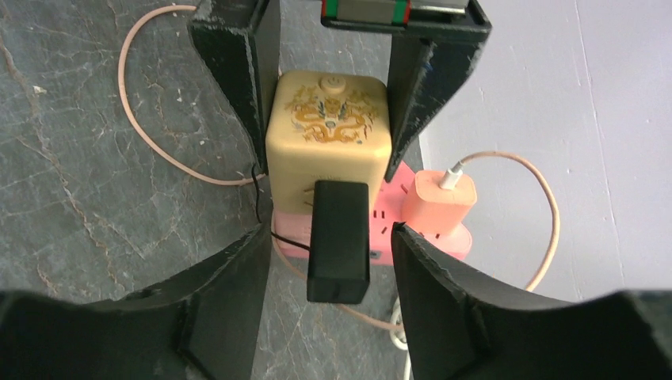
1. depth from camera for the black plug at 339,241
About 14.1 cm.
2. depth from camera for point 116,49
About 20.0 cm.
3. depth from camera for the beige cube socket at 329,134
About 14.9 cm.
